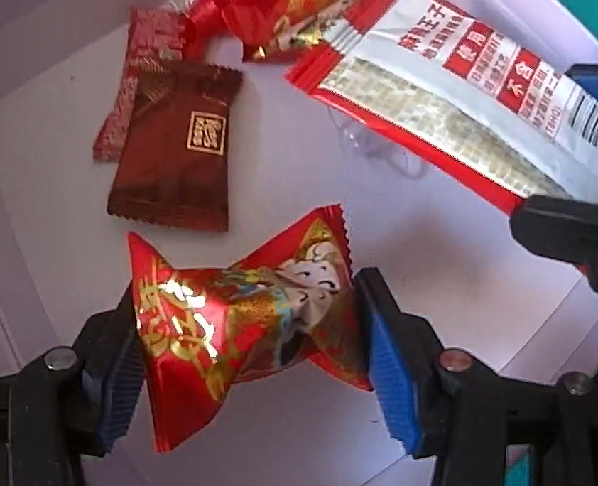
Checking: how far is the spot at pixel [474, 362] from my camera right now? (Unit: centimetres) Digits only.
8.0
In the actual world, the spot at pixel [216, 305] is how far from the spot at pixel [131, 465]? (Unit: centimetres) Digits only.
8.8
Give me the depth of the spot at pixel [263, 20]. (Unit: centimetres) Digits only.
15.3
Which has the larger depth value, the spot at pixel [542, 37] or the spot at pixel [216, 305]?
spot at pixel [542, 37]
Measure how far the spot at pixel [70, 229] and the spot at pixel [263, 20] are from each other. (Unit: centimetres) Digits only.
11.0
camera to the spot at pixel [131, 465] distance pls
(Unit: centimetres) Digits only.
12.8
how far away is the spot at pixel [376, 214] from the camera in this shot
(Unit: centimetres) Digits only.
15.4
